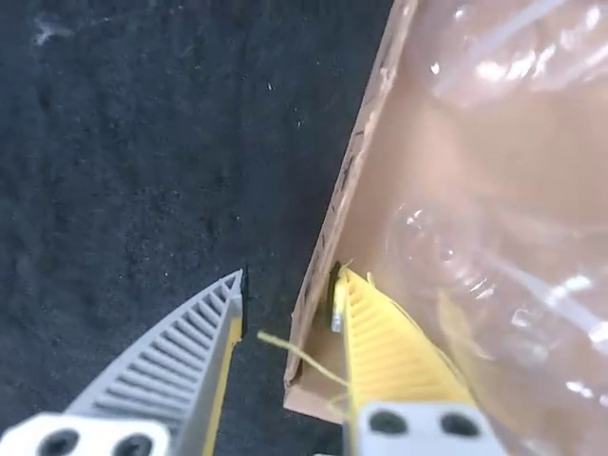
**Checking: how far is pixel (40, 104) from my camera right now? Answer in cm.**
approx. 14.2 cm

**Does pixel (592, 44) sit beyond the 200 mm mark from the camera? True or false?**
false

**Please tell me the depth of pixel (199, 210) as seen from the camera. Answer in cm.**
approx. 14.6 cm

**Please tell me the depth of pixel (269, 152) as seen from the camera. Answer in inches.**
approx. 5.6 in

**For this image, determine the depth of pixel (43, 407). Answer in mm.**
approx. 161 mm

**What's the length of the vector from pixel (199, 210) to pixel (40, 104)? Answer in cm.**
approx. 6.2 cm

